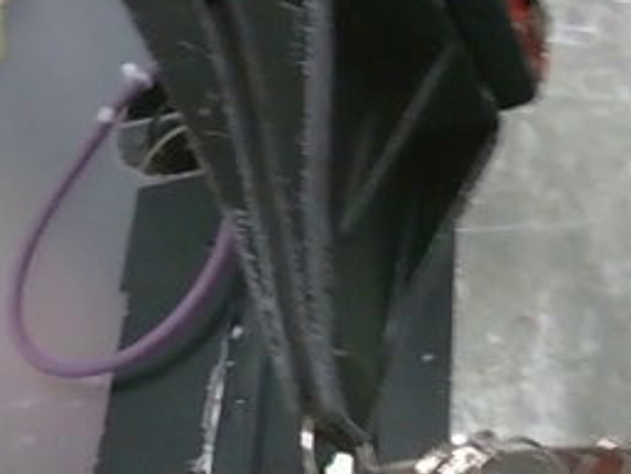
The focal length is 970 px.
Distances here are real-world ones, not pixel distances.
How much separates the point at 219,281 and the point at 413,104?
26.8 cm

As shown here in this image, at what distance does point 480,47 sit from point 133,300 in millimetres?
297

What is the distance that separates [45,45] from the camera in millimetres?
616

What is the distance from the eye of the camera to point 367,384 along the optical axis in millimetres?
175

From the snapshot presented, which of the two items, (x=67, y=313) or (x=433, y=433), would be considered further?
(x=67, y=313)

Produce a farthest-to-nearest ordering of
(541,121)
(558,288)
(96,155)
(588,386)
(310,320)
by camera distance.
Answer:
(96,155), (541,121), (558,288), (588,386), (310,320)

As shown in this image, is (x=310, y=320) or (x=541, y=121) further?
(x=541, y=121)

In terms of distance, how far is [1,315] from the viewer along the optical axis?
19.24 inches

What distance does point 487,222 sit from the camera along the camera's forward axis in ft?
1.406

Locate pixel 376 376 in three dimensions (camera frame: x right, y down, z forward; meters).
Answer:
(0.011, 0.026, 0.177)

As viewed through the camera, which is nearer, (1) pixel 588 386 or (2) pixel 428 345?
(1) pixel 588 386

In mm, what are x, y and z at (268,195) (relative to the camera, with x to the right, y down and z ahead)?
(-8, -7, 174)

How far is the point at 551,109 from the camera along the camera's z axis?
0.455m

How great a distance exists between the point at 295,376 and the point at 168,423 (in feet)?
0.831

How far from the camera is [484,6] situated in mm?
193

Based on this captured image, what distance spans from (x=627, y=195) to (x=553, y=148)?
4.4 centimetres

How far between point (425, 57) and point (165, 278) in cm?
29.0

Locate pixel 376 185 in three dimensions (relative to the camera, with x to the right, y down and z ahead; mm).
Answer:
(12, -9, 186)

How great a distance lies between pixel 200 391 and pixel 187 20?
266mm

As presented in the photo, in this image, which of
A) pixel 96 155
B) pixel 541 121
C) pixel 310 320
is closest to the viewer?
pixel 310 320

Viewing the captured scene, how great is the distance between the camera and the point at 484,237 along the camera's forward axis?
1.391 feet

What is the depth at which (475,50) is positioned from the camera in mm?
199

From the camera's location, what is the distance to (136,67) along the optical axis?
567mm
